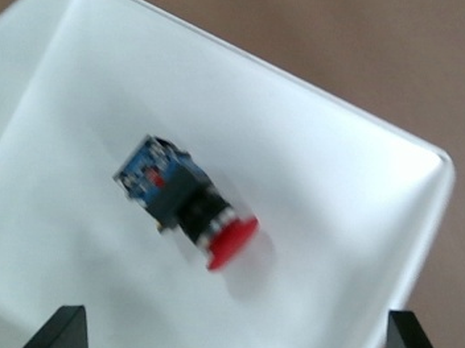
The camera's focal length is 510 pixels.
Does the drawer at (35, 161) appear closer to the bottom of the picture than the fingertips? No.
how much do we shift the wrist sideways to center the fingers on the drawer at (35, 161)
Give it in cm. 14.3 centimeters to the left.
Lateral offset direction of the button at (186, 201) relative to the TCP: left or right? Left.
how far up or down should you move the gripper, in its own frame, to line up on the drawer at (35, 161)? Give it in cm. 2.4 centimeters up.
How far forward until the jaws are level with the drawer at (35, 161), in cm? Roughly 17.1 centimeters.
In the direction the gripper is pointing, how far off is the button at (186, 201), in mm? Roughly 123 millimeters.
